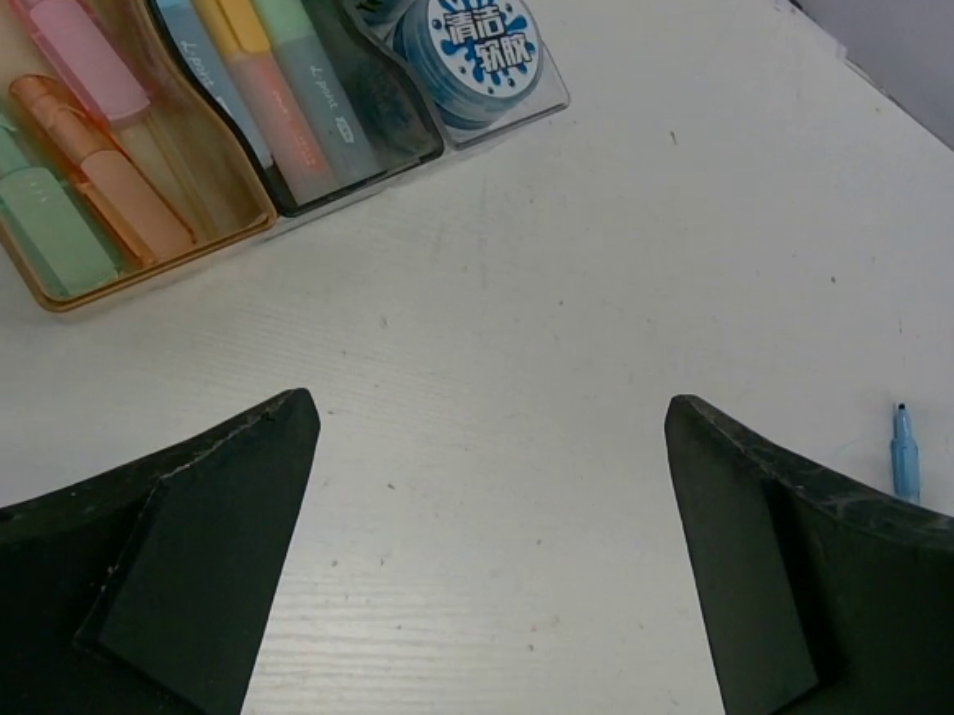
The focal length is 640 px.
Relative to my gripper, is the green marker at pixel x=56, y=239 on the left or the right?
Left
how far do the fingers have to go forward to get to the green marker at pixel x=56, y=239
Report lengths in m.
About 0.096 meters
